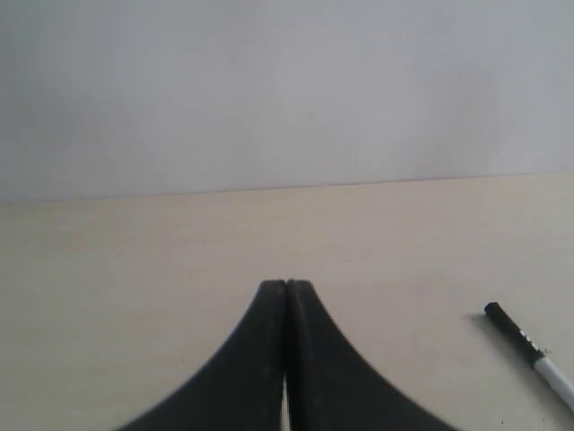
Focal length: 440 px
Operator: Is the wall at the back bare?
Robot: Yes, the wall at the back is bare.
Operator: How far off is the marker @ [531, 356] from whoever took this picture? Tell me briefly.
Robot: 0.405 metres or so.
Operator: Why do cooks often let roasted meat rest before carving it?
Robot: Resting helps the meat hold on to more of its juices when it is cut.
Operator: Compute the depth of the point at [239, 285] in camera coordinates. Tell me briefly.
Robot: About 0.508 metres from the camera.
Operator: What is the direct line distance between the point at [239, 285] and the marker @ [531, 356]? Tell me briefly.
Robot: About 0.299 metres apart.
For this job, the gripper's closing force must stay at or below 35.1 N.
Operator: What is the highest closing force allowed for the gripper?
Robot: 35.1 N
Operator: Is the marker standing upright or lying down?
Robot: The marker is lying down on its side.
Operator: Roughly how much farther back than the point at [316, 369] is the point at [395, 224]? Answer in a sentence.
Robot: I'd say 0.557 metres.
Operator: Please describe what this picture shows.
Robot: A dark gripper points over a mostly empty beige surface, with a black and pale grey marker near the right edge and a plain pale wall behind.
